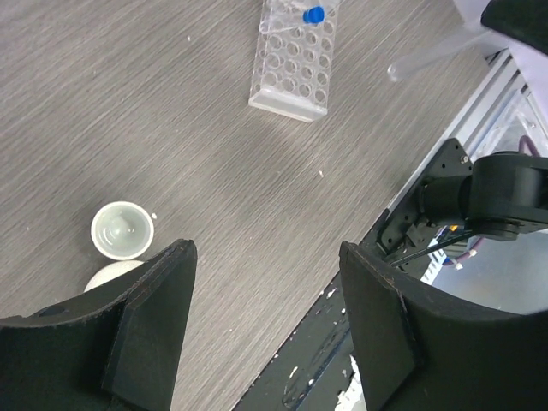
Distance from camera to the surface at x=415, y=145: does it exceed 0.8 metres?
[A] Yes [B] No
[B] No

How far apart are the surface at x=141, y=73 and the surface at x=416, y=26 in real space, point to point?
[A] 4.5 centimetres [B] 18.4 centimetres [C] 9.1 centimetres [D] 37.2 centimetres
[D] 37.2 centimetres

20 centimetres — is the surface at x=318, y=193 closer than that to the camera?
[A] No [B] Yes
[A] No

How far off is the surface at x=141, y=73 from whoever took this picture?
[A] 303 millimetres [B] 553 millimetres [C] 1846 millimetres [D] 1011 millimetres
[A] 303 millimetres

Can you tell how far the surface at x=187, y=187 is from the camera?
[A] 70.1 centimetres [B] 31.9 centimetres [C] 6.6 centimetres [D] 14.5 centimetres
[B] 31.9 centimetres

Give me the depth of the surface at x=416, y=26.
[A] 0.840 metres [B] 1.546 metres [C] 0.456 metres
[C] 0.456 metres

